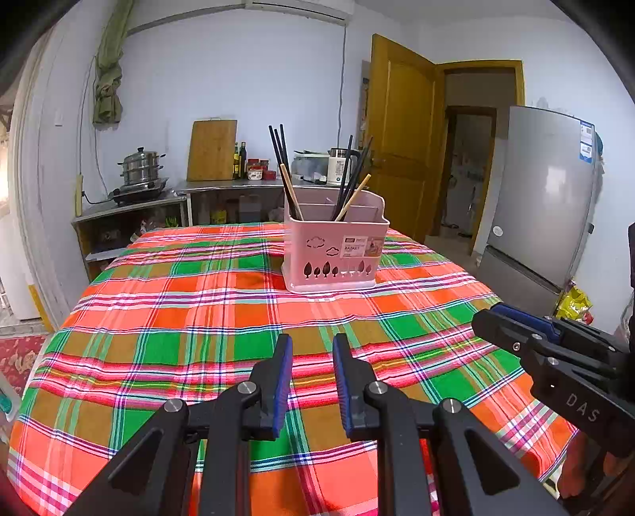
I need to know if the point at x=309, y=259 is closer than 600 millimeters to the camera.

Yes.

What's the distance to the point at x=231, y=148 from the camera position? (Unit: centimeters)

Around 143.0 centimeters.

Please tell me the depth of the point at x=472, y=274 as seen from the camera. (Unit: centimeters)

Around 224.3 centimeters.

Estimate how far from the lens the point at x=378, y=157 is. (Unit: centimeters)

Around 156.9 centimeters.

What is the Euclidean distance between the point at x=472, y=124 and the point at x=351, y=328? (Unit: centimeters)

Around 381.3 centimeters.

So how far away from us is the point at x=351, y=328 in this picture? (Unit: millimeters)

Around 297 millimeters.

